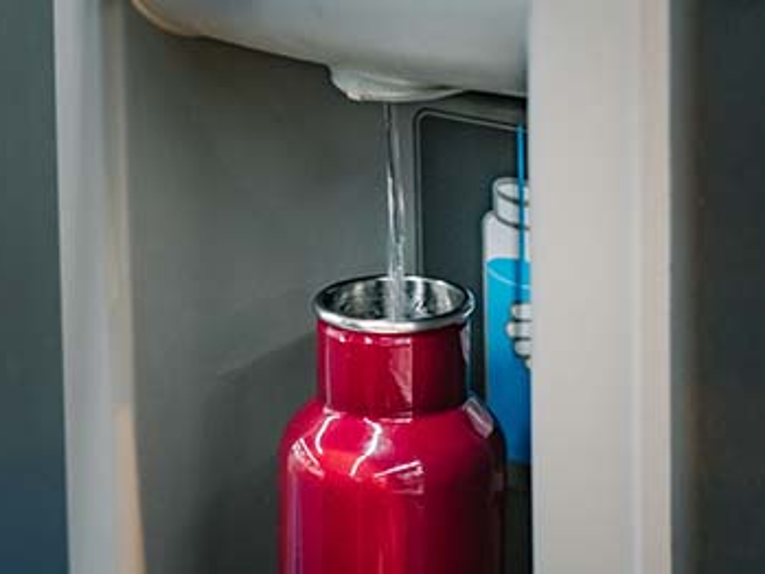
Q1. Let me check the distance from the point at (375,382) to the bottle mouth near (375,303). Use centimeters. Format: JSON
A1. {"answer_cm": 4.3}

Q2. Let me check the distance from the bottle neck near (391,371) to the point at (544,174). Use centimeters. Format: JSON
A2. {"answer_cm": 13.8}

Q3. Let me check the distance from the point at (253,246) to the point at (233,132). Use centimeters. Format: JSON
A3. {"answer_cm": 4.0}

